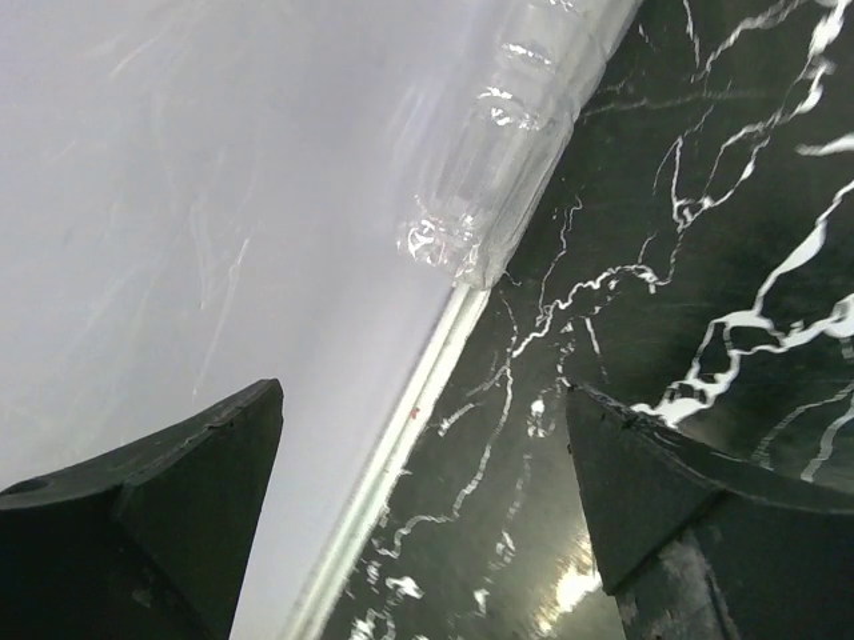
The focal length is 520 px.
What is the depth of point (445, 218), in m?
0.24
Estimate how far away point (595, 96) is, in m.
0.25
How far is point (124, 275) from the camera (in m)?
0.18
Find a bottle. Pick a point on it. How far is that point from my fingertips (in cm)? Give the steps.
Where the fingertips would meet: pixel (422, 392), depth ≈ 14.9 cm
Bottle: pixel (482, 179), depth ≈ 22.7 cm
Ahead = object depth - fingertip depth = 22.7 - 14.9 = 7.8 cm
Right of the fingertips ≈ 2.5 cm
Down from the fingertips ≈ -8.3 cm
Total distance = √(ahead² + right² + down²) = √(7.8² + 2.5² + (-8.3)²) = 11.7 cm
